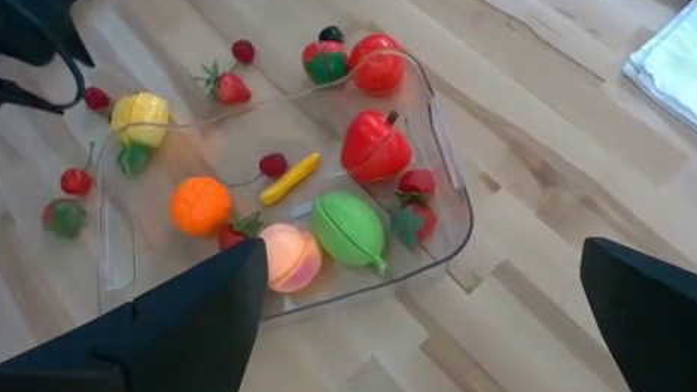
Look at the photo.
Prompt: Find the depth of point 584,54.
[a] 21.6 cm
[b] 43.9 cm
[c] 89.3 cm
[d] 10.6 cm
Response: b

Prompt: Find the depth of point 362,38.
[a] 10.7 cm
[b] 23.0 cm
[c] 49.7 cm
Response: c

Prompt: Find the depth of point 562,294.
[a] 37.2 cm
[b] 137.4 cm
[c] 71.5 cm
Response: a

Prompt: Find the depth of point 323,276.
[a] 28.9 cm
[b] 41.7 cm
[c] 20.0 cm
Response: b

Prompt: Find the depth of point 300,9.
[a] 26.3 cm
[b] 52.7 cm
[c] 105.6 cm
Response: b

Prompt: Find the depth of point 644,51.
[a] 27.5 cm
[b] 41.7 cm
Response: b

